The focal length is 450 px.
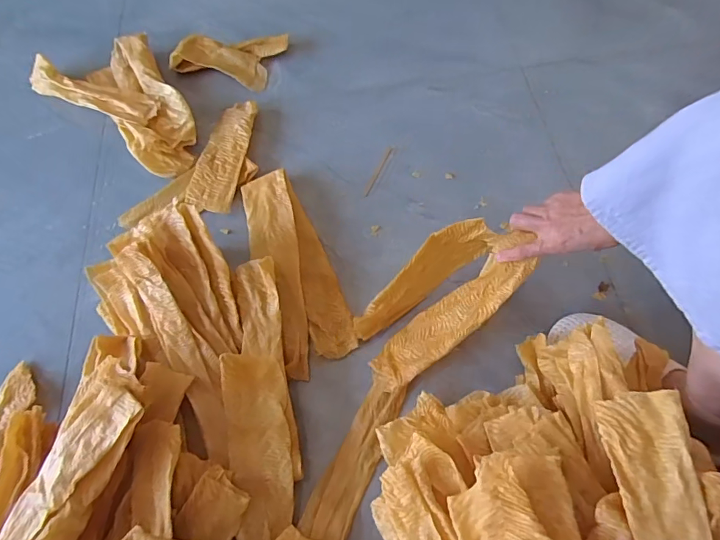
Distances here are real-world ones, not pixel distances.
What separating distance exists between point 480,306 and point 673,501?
0.263 meters

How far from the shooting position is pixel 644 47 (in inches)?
33.85

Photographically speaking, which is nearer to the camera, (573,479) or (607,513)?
(607,513)

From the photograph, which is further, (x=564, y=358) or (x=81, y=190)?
(x=81, y=190)

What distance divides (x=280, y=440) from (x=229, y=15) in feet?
2.920

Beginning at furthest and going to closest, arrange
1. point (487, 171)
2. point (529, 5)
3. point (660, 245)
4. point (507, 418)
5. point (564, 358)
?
point (529, 5), point (487, 171), point (564, 358), point (507, 418), point (660, 245)

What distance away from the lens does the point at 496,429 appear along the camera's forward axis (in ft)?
1.520

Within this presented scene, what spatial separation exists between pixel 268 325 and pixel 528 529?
0.368 metres

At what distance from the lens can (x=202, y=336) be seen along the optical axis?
22.81 inches

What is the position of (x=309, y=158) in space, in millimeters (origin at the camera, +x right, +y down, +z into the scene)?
(-86, -189, 769)

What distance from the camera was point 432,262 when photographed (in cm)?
62.8

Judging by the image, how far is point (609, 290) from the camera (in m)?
0.639

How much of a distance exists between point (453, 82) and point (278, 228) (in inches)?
17.07

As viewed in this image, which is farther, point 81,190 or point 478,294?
point 81,190

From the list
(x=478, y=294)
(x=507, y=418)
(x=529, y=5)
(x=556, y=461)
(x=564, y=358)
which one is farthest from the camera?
(x=529, y=5)

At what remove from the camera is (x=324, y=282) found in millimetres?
652

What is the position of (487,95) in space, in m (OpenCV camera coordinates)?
(0.229, -0.314, 0.816)

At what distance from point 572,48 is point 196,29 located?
757 millimetres

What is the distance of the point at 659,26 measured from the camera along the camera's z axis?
880 millimetres

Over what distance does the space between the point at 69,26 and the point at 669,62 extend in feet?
3.983

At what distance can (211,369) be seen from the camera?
57.3cm

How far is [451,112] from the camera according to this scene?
803 millimetres

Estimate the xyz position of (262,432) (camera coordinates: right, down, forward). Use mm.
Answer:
(-117, 195, 541)
